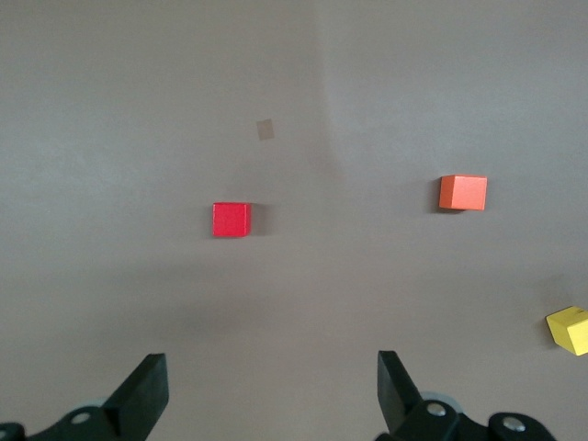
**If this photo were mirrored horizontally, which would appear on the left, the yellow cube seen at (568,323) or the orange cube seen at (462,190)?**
the yellow cube

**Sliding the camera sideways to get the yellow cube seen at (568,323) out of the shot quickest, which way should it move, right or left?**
left

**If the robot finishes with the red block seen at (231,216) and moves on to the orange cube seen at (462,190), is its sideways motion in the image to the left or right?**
right

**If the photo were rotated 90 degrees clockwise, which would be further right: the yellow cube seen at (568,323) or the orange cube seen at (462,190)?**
the orange cube

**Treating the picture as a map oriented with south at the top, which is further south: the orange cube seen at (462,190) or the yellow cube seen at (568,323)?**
the orange cube

